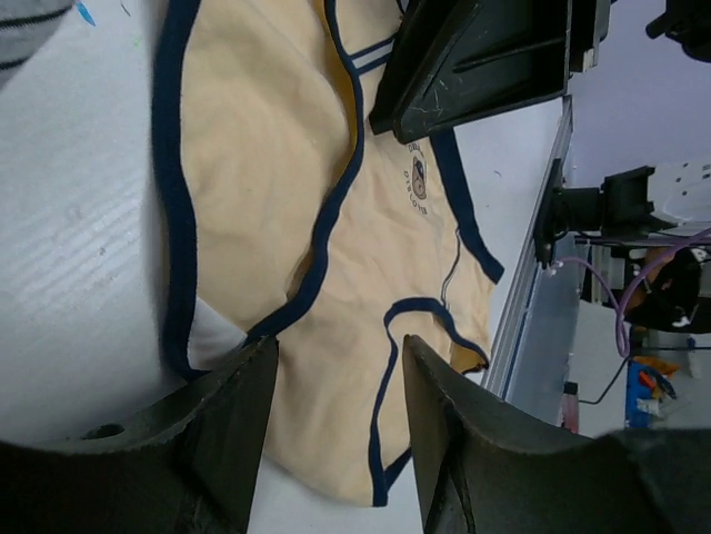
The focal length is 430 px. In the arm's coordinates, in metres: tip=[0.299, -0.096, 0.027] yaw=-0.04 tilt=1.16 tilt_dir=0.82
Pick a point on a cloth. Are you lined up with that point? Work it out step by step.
Cloth: pixel (289, 200)
Going straight down, the gripper lands at: (294, 334)
Offset right in the picture ≈ 0.001 m
Offset up in the picture ≈ 0.048 m
Picture right, in the arm's axes = (cos(yaw), sin(yaw)) = (cos(-0.04), sin(-0.04)) = (0.999, -0.040)
Picture up, in the arm's axes = (-sin(yaw), cos(yaw)) = (0.040, 0.999)
Move = offset right × picture right + offset up × picture up = 0.001 × (0.999, -0.040) + 0.048 × (0.040, 0.999) = (0.003, 0.048) m
New position = tip + move = (0.299, -0.096) + (0.003, 0.048) = (0.302, -0.048) m
Distance to move = √(0.003² + 0.048²) = 0.048 m
Lined up (within 0.02 m)? 0.048 ≥ 0.02, so no
